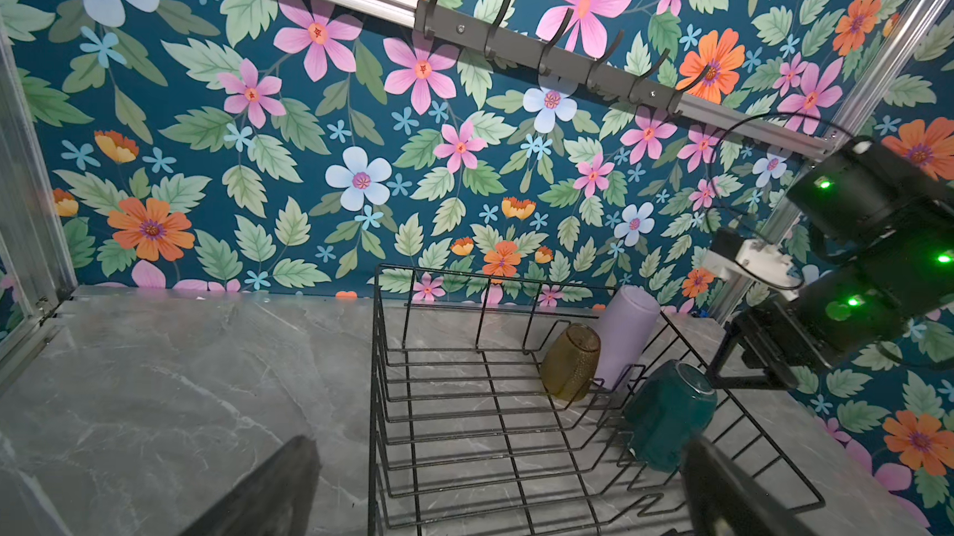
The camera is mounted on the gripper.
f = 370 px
### If this photo were flipped horizontally, which side would the teal mug be on, left or right? Return JSON.
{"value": "left"}

### If you cut the picture in two and binned the half without the teal mug, which half, left or right, did you bin? Return JSON.
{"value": "left"}

